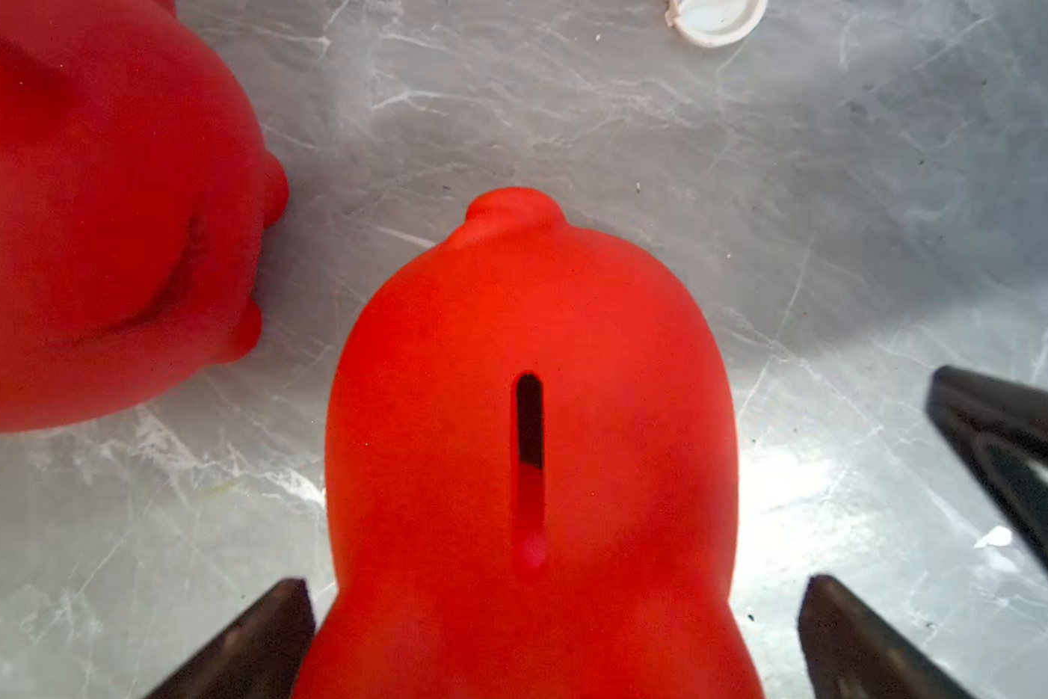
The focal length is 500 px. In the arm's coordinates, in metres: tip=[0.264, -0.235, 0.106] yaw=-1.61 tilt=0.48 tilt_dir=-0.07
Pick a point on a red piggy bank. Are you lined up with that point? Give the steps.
Red piggy bank: pixel (74, 184)
Spot straight below the gripper: (555, 467)
Error right in the image ~ -0.099 m
Error up in the image ~ 0.078 m
Image right, in the arm's axes = (cos(yaw), sin(yaw)) = (cos(-1.61), sin(-1.61)) = (-0.039, -0.999)
Image up, in the arm's axes = (-sin(yaw), cos(yaw)) = (0.999, -0.039)
Move = error right * image right + error up * image up = -0.099 * (-0.039, -0.999) + 0.078 * (0.999, -0.039) = (0.082, 0.096) m
Goal = tip + move = (0.264, -0.235) + (0.082, 0.096) = (0.346, -0.139) m
Distance to move = sqrt(0.082**2 + 0.096**2) = 0.126 m
Lined up (within 0.02 m)? 0.126 >= 0.02, so no
